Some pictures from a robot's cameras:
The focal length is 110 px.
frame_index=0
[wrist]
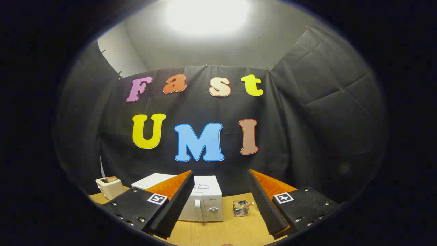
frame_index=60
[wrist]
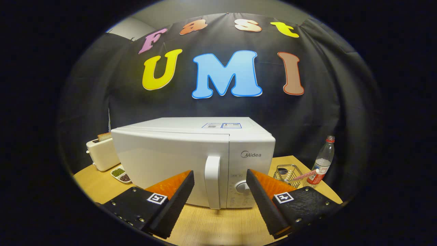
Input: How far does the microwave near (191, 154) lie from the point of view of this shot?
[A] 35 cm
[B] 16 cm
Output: B
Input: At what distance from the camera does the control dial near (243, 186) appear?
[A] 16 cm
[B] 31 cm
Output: A
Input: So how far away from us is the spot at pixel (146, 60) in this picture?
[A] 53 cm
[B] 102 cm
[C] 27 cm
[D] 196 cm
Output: A
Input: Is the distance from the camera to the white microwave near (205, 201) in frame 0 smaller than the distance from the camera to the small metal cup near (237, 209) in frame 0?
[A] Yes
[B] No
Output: A
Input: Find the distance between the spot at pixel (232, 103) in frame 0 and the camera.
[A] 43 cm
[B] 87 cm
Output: B
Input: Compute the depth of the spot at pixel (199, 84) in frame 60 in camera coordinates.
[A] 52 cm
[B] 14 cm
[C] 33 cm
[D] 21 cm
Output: A
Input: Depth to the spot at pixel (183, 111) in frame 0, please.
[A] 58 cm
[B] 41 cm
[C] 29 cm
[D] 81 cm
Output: D
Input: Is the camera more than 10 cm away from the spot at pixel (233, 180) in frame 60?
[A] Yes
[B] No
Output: A
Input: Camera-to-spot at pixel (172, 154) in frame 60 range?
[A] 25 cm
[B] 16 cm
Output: B
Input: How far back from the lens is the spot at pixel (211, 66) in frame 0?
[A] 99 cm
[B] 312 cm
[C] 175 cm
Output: A
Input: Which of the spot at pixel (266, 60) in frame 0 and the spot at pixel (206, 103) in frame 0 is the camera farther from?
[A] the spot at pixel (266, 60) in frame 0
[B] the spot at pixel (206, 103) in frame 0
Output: A
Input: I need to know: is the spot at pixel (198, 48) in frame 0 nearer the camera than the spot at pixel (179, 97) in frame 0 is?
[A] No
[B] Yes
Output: A
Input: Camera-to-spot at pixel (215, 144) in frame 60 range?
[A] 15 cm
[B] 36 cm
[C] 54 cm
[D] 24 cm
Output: A
